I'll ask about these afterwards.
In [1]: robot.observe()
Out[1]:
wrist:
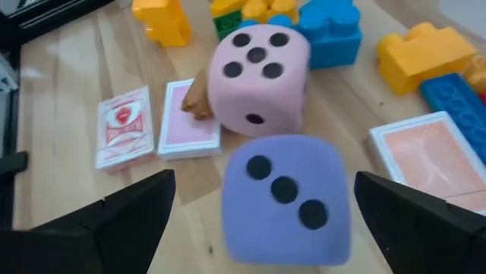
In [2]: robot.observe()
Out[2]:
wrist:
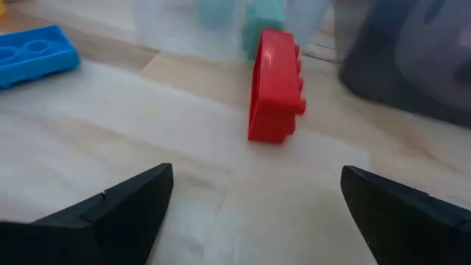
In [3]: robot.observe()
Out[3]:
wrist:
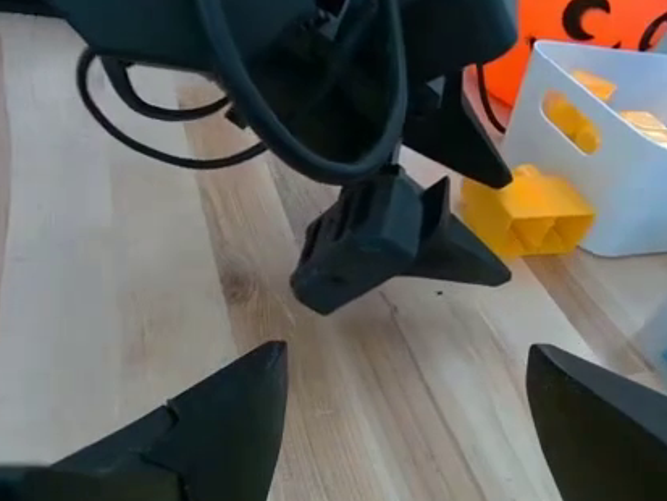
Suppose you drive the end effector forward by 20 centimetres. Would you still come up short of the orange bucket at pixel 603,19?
Yes.
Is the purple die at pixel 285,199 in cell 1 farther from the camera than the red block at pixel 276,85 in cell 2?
Yes.
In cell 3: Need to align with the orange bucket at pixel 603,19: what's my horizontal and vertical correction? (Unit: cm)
16.9 centimetres to the right; 9.6 centimetres up.
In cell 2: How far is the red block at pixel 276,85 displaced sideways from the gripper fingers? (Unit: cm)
0.8 centimetres to the right.
